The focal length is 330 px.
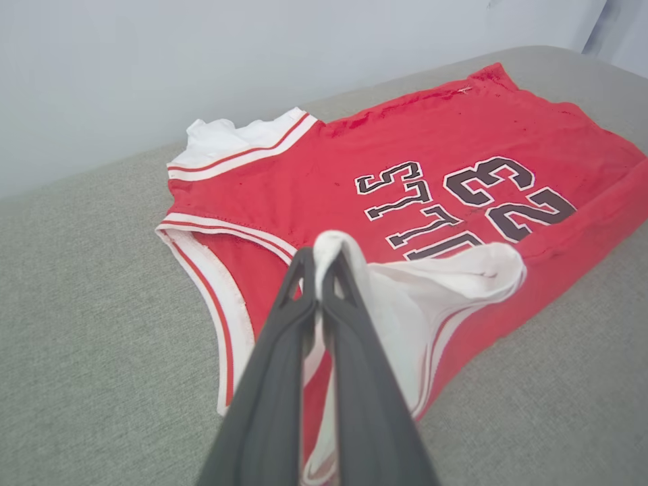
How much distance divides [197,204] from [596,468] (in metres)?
0.315

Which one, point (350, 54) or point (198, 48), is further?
point (350, 54)

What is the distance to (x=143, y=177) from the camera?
334 mm

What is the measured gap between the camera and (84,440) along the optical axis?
0.588 ft

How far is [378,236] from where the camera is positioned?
256 mm

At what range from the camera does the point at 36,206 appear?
31.7cm

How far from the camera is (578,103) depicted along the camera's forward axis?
1.282 ft

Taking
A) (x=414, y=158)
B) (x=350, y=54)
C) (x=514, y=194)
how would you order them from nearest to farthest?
(x=514, y=194) < (x=414, y=158) < (x=350, y=54)

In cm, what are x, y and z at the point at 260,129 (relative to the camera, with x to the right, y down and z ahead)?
(-6.6, -12.1, 34.7)

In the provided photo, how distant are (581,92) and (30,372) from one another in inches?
24.81

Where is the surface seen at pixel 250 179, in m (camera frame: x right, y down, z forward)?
(-0.068, -0.060, 0.305)

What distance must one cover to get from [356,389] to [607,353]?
0.232m

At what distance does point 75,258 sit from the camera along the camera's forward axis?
0.856ft

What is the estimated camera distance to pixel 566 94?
0.407 metres

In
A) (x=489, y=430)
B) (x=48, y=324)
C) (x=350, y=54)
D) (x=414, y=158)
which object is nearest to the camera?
(x=489, y=430)

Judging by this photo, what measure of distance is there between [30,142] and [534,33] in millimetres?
1089

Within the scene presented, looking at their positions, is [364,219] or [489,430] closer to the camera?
[489,430]

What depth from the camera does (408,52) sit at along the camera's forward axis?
0.658 m

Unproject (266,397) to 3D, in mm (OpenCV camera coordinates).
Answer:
(-10, 28, 60)

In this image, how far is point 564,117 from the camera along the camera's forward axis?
0.357 m

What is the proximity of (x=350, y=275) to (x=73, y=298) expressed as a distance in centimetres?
24.3

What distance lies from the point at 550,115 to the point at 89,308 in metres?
0.487

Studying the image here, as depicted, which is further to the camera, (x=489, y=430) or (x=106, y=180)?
(x=106, y=180)
